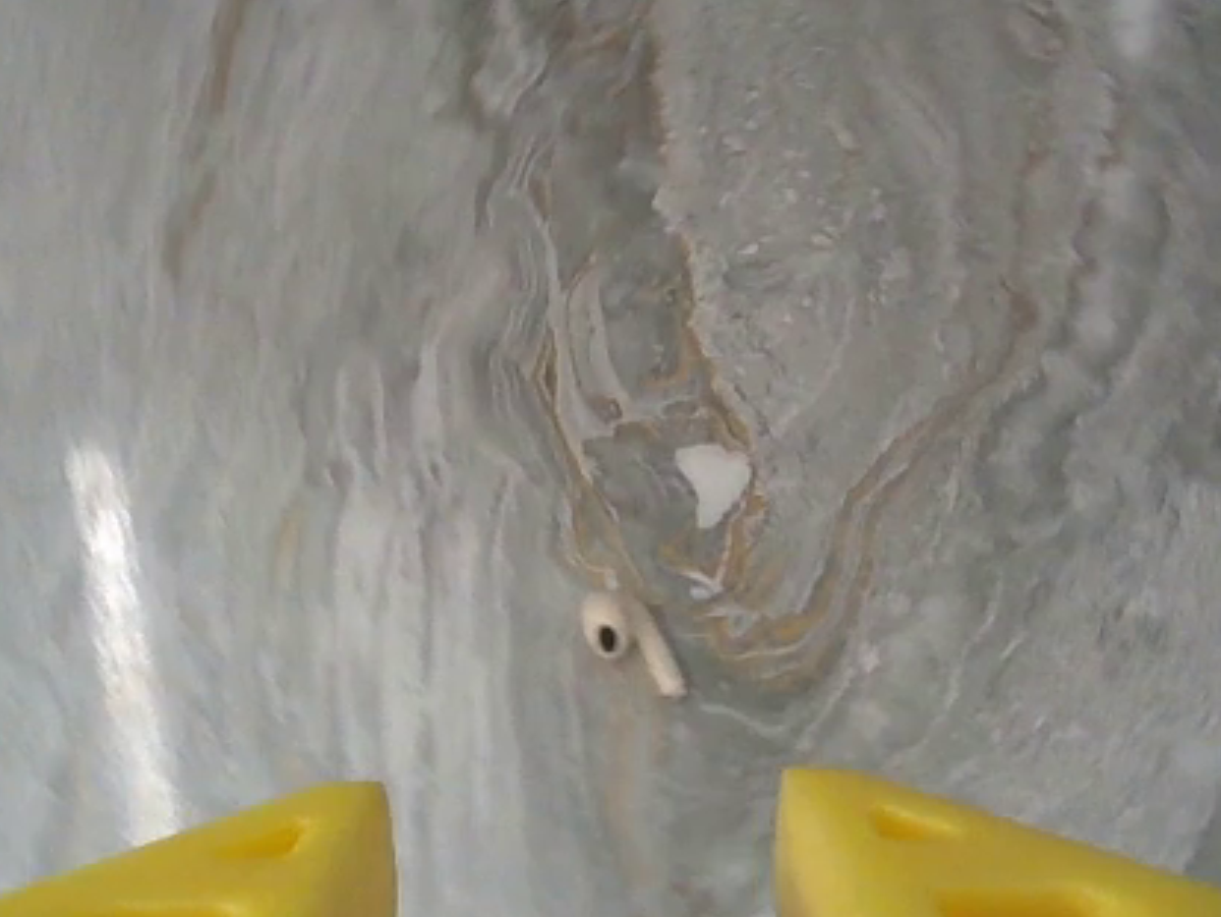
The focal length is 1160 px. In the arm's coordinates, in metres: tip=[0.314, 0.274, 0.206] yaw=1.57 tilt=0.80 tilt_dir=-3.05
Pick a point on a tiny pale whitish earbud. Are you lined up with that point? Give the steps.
Tiny pale whitish earbud: at (617, 626)
Spot straight below the gripper: (664, 825)
Error right in the image ~ -0.008 m
Error up in the image ~ 0.044 m
Image right, in the arm's axes = (cos(yaw), sin(yaw)) = (cos(1.57), sin(1.57)) = (0.001, 1.000)
Image up, in the arm's axes = (-sin(yaw), cos(yaw)) = (-1.000, 0.001)
Move = error right * image right + error up * image up = -0.008 * (0.001, 1.000) + 0.044 * (-1.000, 0.001) = (-0.044, -0.008) m
New position = tip + move = (0.314, 0.274) + (-0.044, -0.008) = (0.270, 0.266) m
Distance to move = sqrt((-0.044)**2 + (-0.008)**2) = 0.045 m
Lined up (within 0.02 m)? 0.045 >= 0.02, so no
